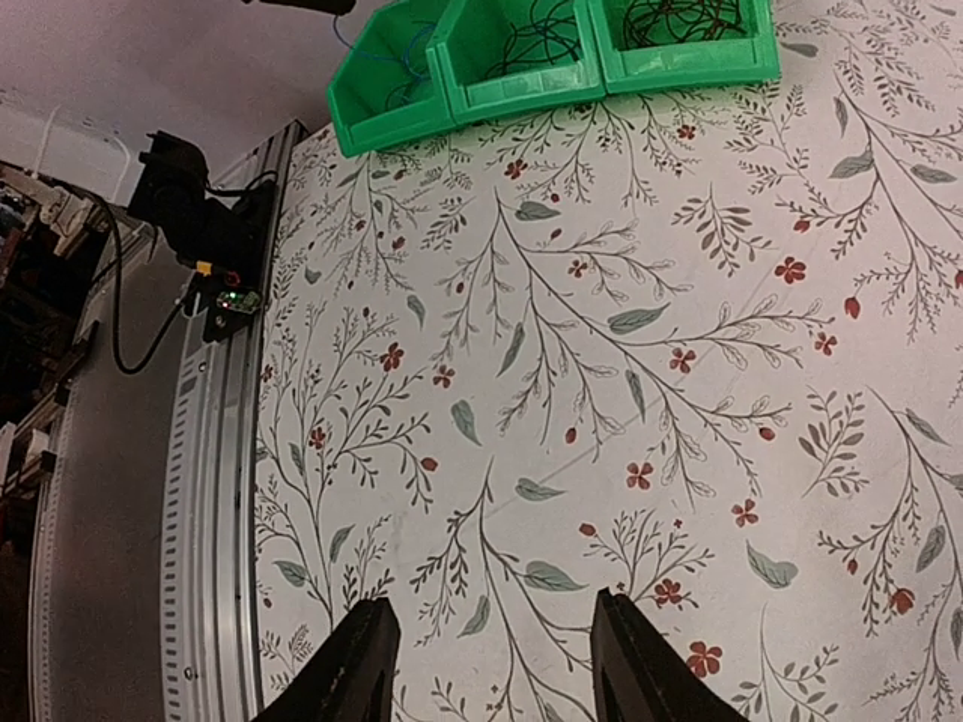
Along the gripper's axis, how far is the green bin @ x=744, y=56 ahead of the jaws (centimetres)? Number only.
25.6
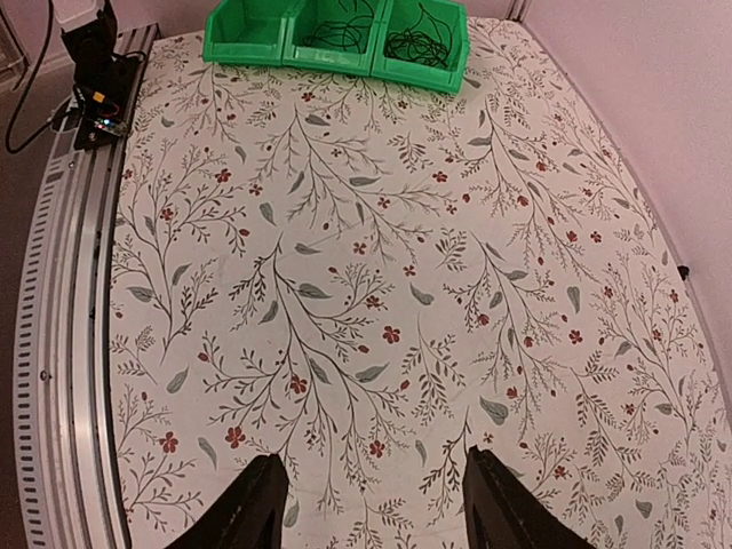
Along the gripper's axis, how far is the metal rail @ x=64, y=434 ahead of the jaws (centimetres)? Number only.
12.2
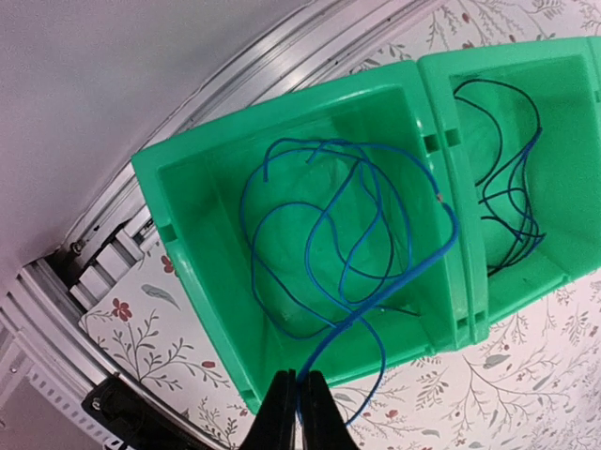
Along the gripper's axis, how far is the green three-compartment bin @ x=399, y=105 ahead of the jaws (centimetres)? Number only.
6.7
